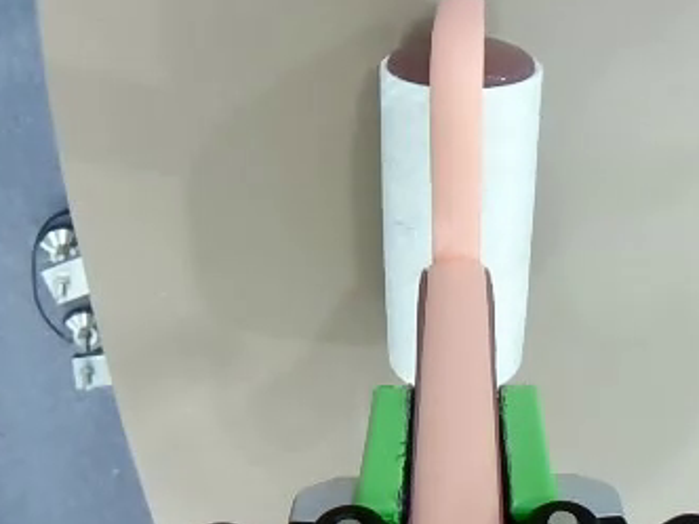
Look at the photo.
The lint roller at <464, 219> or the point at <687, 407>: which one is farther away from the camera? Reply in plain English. Between the point at <687, 407> and the lint roller at <464, 219>, the one that lies farther from the camera is the point at <687, 407>.
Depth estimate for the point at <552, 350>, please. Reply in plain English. Looking through the camera, the point at <552, 350> is about 31 cm away.
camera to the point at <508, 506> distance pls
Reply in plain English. The point at <508, 506> is at a depth of 12 cm.
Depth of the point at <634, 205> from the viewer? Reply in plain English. The estimated depth of the point at <634, 205> from the camera is 28 cm.
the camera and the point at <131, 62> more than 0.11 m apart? Yep.
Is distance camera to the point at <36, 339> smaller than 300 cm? Yep.
